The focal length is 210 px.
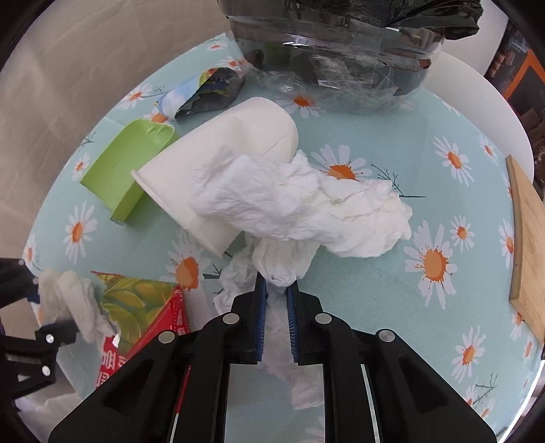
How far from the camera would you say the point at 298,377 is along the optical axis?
108 millimetres

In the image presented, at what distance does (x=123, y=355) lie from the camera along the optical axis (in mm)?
94

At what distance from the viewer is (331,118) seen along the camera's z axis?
0.578 ft

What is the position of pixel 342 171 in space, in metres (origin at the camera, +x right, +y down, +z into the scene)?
(0.056, -0.043, 0.155)

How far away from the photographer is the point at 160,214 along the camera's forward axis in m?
0.149

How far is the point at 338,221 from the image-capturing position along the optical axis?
93 millimetres

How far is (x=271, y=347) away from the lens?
0.380ft

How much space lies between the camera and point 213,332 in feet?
0.227

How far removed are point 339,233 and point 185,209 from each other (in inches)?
2.75

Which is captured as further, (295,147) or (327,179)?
(295,147)

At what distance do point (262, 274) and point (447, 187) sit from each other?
0.192 metres

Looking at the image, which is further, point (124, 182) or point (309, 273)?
point (124, 182)

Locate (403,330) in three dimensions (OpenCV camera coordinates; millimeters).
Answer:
(93, 73, 113)

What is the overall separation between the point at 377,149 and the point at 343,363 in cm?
17.4

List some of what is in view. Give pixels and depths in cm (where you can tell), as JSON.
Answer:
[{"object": "tipped white paper cup", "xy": [196, 153], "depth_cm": 9.3}, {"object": "bin", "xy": [341, 51]}]

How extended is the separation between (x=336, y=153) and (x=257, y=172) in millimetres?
107

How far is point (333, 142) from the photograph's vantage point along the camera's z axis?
165 mm
